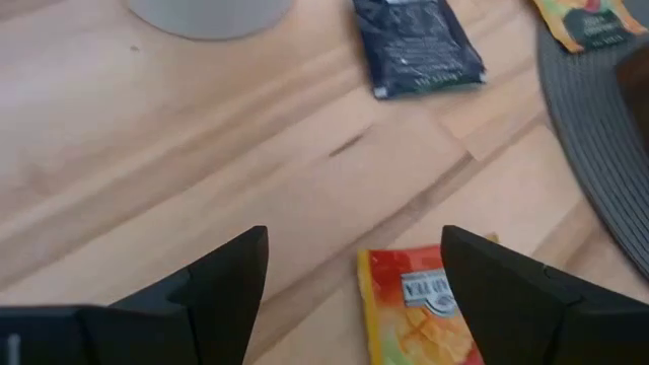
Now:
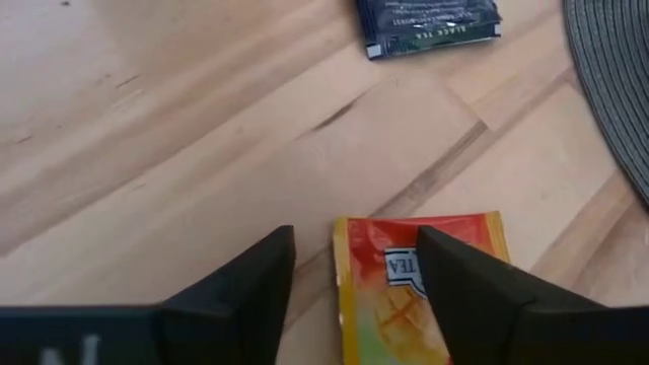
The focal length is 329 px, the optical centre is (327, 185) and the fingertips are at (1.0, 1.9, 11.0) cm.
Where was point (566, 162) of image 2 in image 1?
[540, 190]
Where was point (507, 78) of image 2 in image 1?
[491, 117]
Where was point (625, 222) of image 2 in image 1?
[590, 242]
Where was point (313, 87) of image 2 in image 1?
[329, 121]
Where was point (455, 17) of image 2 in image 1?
[448, 67]
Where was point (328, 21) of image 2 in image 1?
[343, 68]
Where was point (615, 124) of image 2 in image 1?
[581, 159]
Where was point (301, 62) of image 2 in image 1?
[321, 100]
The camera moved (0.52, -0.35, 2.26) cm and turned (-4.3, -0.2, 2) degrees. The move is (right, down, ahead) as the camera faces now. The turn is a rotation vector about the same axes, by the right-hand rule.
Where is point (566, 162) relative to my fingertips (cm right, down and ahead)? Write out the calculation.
In image 1: (540, 190)
Lens distortion: small
Corrected for the turn = (540, 190) rotated by (4.3, 0.2, -2) degrees = (542, 158)
Shift in x = 542 - 566 = -24 px
Pixels from centre = 542 - 327 = 215 px
Depth = (focal length * move right - pixels from centre * move ahead) / shift = (329 * 0.52 - 215 * 2.26) / (-24) = (171.08 - 485.9) / (-24) = -314.82 / (-24) = 13.1 cm
Right of the camera = (x - centre x) * depth / focal length = (566 - 327) * 13.1 / 329 = 9.5 cm
Down from the camera = (y - centre y) * depth / focal length = (162 - 185) * 13.1 / 329 = -0.9 cm
Offset = (right, down, depth) - fingertips = (9.5, -0.9, 13.1) - (1.0, 1.9, 11.0) = (8.5, -2.8, 2.1) cm
Between the fingers? no
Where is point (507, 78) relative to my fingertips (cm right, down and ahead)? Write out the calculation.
In image 1: (491, 117)
Lens distortion: small, but the point shifts too little to triangulate reliably
Depth ~ 13.3 cm
Right of the camera = (x - centre x) * depth / focal length = (507 - 327) * 13.3 / 329 = 7.3 cm
Down from the camera = (y - centre y) * depth / focal length = (78 - 185) * 13.3 / 329 = -4.3 cm
Offset = (right, down, depth) - fingertips = (7.3, -4.3, 13.3) - (1.0, 1.9, 11.0) = (6.3, -6.2, 2.3) cm
Between the fingers? no
